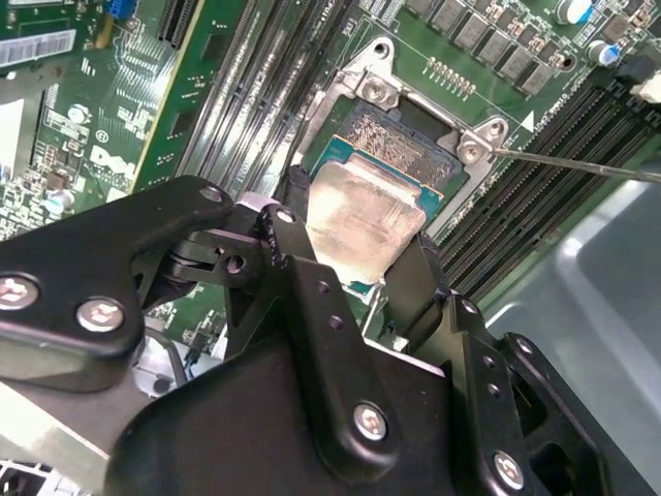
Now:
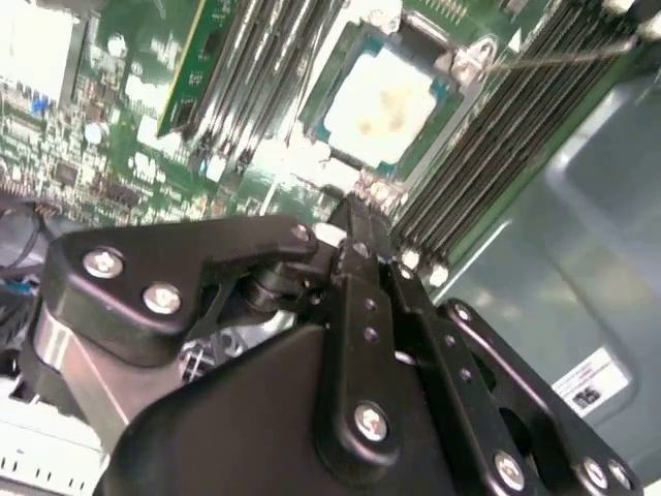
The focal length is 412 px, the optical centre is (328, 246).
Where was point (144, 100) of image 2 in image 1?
[111, 168]
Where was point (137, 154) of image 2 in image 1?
hidden
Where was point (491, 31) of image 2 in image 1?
[502, 110]
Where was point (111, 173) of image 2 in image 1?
hidden
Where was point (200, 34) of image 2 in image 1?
[169, 114]
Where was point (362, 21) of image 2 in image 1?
[356, 95]
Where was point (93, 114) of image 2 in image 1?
[55, 182]
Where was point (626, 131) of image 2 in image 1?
[650, 227]
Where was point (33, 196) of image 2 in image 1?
out of view
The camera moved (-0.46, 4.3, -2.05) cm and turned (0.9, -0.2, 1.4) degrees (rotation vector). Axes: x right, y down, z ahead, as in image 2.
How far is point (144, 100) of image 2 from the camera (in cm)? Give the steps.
Match in image 1: (111, 168)
Lens distortion: small
With the camera's turn undone = (111, 168) rotated by (-0.9, 0.2, -1.4) degrees = (112, 180)
Disparity in y = 180 − 100 = 80 px
Pixels from centre = 180 − 246 = -66 px
Depth = (focal length × move down − pixels from centre × move ahead) / disparity = (412 × 4.3 − (-66) × (-2.05)) / 80 = (1771.6 − 135.3) / 80 = 1636.3 / 80 = 20.5 cm
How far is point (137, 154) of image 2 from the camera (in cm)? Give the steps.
Match in image 1: hidden, so can't triangulate
Estimated depth ≈ 21.7 cm
